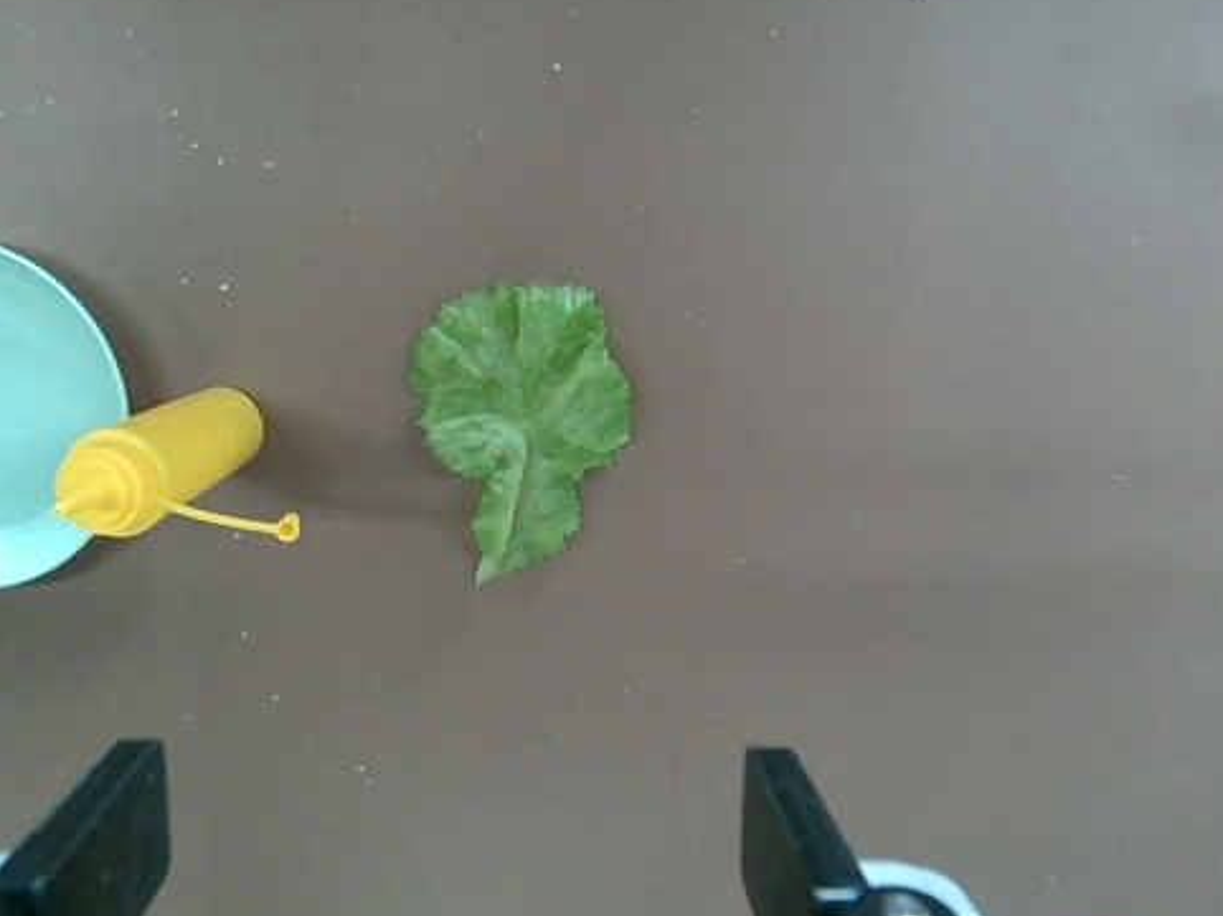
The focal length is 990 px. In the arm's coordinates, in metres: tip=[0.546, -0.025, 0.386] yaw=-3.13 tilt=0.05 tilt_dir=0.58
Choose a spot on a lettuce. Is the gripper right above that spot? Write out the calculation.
Lettuce: pixel (518, 384)
Going straight down, the gripper lands at: (534, 421)
Gap right in the image: about -0.009 m
Gap up in the image: about 0.020 m
Image right, in the arm's axes = (cos(yaw), sin(yaw)) = (cos(-3.13), sin(-3.13)) = (-1.000, -0.012)
Image up, in the arm's axes = (-sin(yaw), cos(yaw)) = (0.012, -1.000)
Move = gap right * image right + gap up * image up = -0.009 * (-1.000, -0.012) + 0.020 * (0.012, -1.000) = (0.009, -0.020) m
Goal = tip + move = (0.546, -0.025) + (0.009, -0.020) = (0.555, -0.045) m
Length of the move = sqrt(0.009^2 + (-0.020)^2) = 0.022 m
Lined up (within 0.02 m)? 0.022 >= 0.02, so no
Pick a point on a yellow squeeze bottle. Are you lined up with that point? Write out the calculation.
Yellow squeeze bottle: pixel (130, 473)
Going straight down, the gripper lands at: (534, 421)
Gap right in the image: about -0.164 m
Gap up in the image: about 0.001 m
Image right, in the arm's axes = (cos(yaw), sin(yaw)) = (cos(-3.13), sin(-3.13)) = (-1.000, -0.012)
Image up, in the arm's axes = (-sin(yaw), cos(yaw)) = (0.012, -1.000)
Move = gap right * image right + gap up * image up = -0.164 * (-1.000, -0.012) + 0.001 * (0.012, -1.000) = (0.164, 0.001) m
Goal = tip + move = (0.546, -0.025) + (0.164, 0.001) = (0.710, -0.024) m
Length of the move = sqrt(0.164^2 + 0.001^2) = 0.164 m
Lined up (within 0.02 m)? 0.164 >= 0.02, so no
